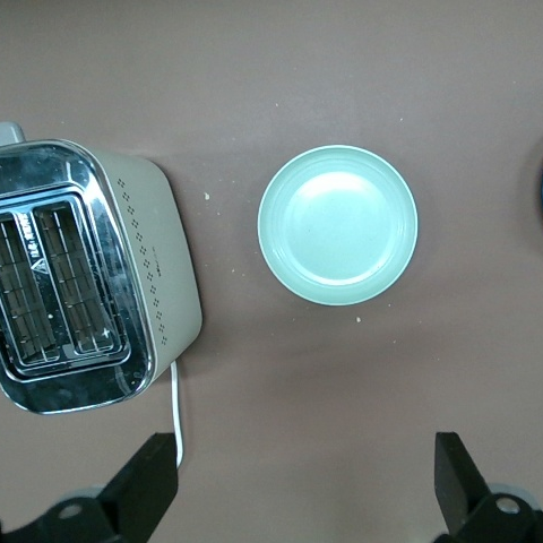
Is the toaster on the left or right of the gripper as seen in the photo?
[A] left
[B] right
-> A
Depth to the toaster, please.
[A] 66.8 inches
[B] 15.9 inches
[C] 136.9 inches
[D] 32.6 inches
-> B
